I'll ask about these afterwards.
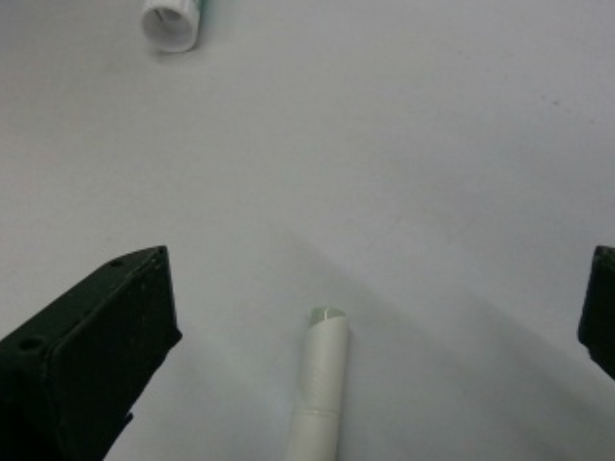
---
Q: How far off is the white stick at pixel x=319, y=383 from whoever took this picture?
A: Its depth is about 11.4 centimeters.
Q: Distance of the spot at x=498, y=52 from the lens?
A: Roughly 17.3 centimeters.
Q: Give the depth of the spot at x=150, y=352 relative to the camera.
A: It's roughly 8.1 centimeters from the lens.
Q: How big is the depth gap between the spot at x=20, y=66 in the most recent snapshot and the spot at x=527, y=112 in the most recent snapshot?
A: 7.4 centimeters.
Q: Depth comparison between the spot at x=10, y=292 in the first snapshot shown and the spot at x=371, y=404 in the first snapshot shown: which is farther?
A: That would be the spot at x=10, y=292 in the first snapshot shown.
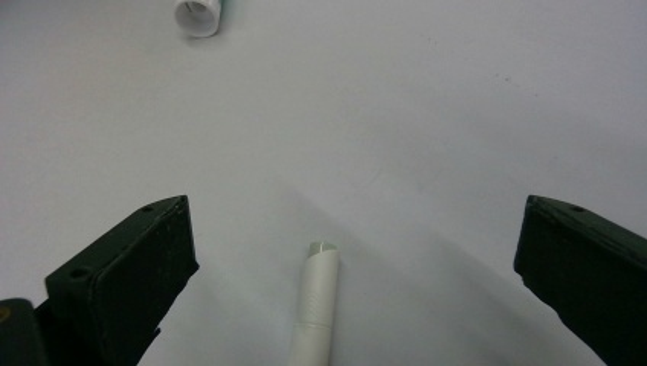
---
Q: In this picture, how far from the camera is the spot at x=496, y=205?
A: Somewhere near 12.9 centimeters.
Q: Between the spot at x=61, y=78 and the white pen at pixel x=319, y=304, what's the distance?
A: Straight line: 21.2 centimeters.
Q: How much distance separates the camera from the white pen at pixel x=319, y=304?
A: Its depth is about 11.3 centimeters.
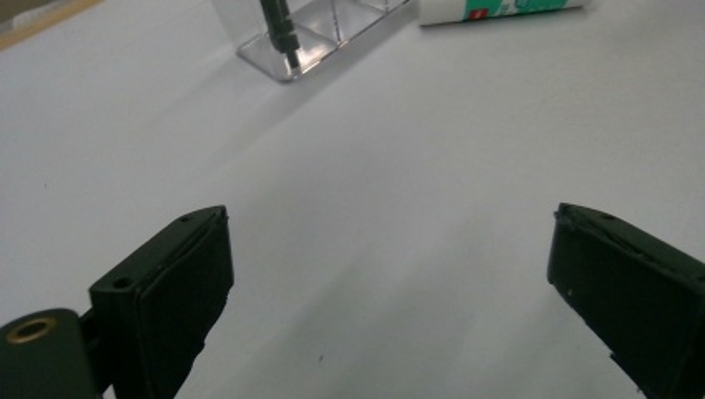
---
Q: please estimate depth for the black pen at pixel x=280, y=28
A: 19.0 centimeters.
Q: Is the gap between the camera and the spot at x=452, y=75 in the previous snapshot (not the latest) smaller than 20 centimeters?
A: yes
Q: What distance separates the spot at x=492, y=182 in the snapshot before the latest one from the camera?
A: Its depth is about 13.4 centimeters.
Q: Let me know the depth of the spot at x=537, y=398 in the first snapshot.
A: I'd say 10.8 centimeters.
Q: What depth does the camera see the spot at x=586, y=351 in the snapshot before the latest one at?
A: Roughly 10.2 centimeters.
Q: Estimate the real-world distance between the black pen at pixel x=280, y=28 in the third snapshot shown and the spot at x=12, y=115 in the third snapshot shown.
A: Somewhere around 18.7 centimeters.
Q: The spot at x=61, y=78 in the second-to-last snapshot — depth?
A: Roughly 20.3 centimeters.
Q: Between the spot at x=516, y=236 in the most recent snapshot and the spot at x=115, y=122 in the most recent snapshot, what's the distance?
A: 22.4 centimeters or so.
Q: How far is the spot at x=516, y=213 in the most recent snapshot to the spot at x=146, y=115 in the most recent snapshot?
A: About 20.6 centimeters, straight-line.
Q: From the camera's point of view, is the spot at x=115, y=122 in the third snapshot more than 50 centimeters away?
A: no
